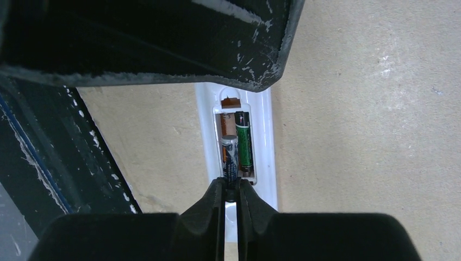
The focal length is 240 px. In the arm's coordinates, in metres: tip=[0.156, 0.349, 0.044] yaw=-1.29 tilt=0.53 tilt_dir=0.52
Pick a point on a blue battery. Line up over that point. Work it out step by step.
Blue battery: at (229, 155)
Going straight down, the gripper lands at: (238, 155)
Error right in the picture ≈ 0.000 m
Error up in the picture ≈ 0.016 m
Picture right, in the arm's axes = (cos(yaw), sin(yaw)) = (cos(-1.29), sin(-1.29)) = (0.277, -0.961)
Picture up, in the arm's axes = (-sin(yaw), cos(yaw)) = (0.961, 0.277)
Move = error right * picture right + error up * picture up = 0.000 * (0.277, -0.961) + 0.016 * (0.961, 0.277) = (0.015, 0.004) m
Target = tip + move = (0.156, 0.349) + (0.015, 0.004) = (0.171, 0.353) m
Length of the move = sqrt(0.015^2 + 0.004^2) = 0.016 m
Lined up to begin with (within 0.02 m)? 0.016 < 0.02, so yes
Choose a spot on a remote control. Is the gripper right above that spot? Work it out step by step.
Remote control: at (266, 141)
Going straight down, the gripper lands at: (238, 155)
Error right in the picture ≈ 0.021 m
Error up in the picture ≈ 0.018 m
Picture right, in the arm's axes = (cos(yaw), sin(yaw)) = (cos(-1.29), sin(-1.29)) = (0.277, -0.961)
Picture up, in the arm's axes = (-sin(yaw), cos(yaw)) = (0.961, 0.277)
Move = error right * picture right + error up * picture up = 0.021 * (0.277, -0.961) + 0.018 * (0.961, 0.277) = (0.023, -0.015) m
Target = tip + move = (0.156, 0.349) + (0.023, -0.015) = (0.179, 0.334) m
Length of the move = sqrt(0.023^2 + (-0.015)^2) = 0.027 m
Lined up (within 0.02 m)? 0.027 >= 0.02, so no
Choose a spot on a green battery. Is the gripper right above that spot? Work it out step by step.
Green battery: at (244, 145)
Going straight down, the gripper lands at: (238, 155)
Error right in the picture ≈ 0.007 m
Error up in the picture ≈ 0.016 m
Picture right, in the arm's axes = (cos(yaw), sin(yaw)) = (cos(-1.29), sin(-1.29)) = (0.277, -0.961)
Picture up, in the arm's axes = (-sin(yaw), cos(yaw)) = (0.961, 0.277)
Move = error right * picture right + error up * picture up = 0.007 * (0.277, -0.961) + 0.016 * (0.961, 0.277) = (0.017, -0.002) m
Target = tip + move = (0.156, 0.349) + (0.017, -0.002) = (0.173, 0.347) m
Length of the move = sqrt(0.017^2 + (-0.002)^2) = 0.017 m
Lined up (within 0.02 m)? 0.017 < 0.02, so yes
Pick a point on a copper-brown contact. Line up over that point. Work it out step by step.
Copper-brown contact: at (228, 124)
Going straight down, the gripper lands at: (238, 155)
Error right in the picture ≈ -0.003 m
Error up in the picture ≈ 0.030 m
Picture right, in the arm's axes = (cos(yaw), sin(yaw)) = (cos(-1.29), sin(-1.29)) = (0.277, -0.961)
Picture up, in the arm's axes = (-sin(yaw), cos(yaw)) = (0.961, 0.277)
Move = error right * picture right + error up * picture up = -0.003 * (0.277, -0.961) + 0.030 * (0.961, 0.277) = (0.028, 0.011) m
Target = tip + move = (0.156, 0.349) + (0.028, 0.011) = (0.184, 0.360) m
Length of the move = sqrt(0.028^2 + 0.011^2) = 0.030 m
Lined up to begin with (within 0.02 m)? 0.030 >= 0.02, so no
